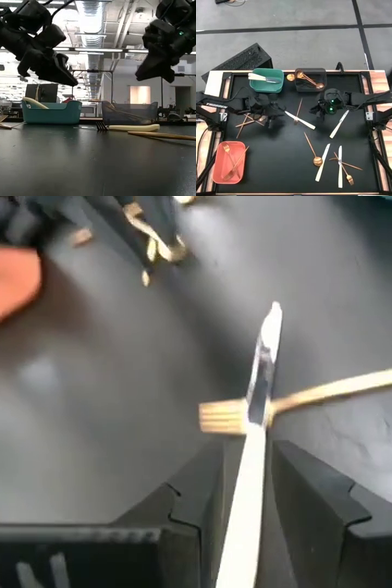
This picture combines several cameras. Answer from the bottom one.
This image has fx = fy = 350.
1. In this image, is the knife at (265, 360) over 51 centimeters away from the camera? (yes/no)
No
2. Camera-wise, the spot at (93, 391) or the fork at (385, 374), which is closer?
The fork at (385, 374)
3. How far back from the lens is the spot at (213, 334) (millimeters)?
Around 304 millimeters
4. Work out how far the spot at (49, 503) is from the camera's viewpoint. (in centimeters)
Around 29.8 centimeters
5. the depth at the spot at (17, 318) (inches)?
Around 17.9 inches
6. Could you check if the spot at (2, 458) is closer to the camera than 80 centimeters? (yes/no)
Yes
